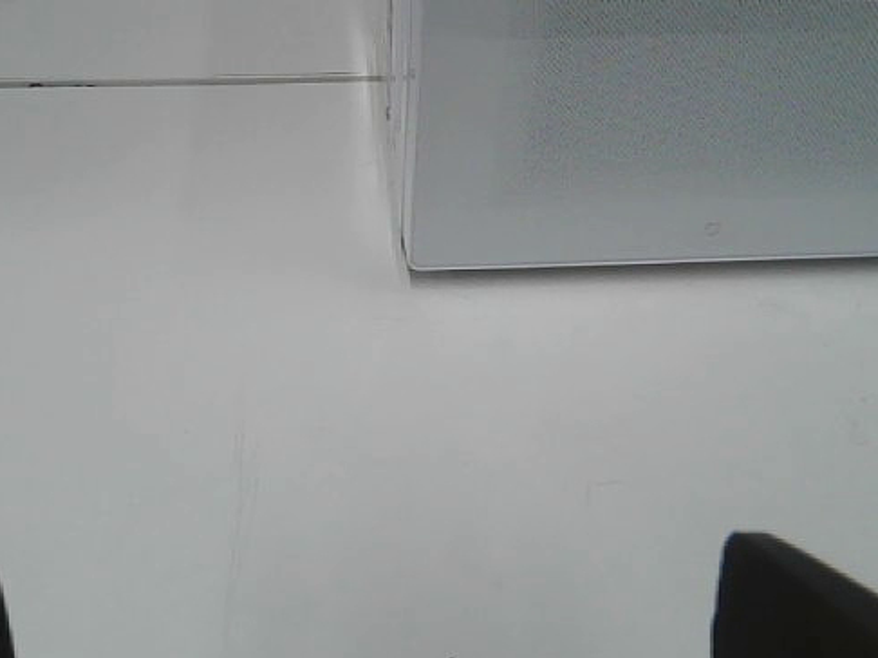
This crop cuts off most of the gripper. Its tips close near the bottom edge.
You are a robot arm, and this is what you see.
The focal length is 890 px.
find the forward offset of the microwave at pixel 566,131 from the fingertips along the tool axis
~374 millimeters

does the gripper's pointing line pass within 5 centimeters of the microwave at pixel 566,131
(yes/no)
No

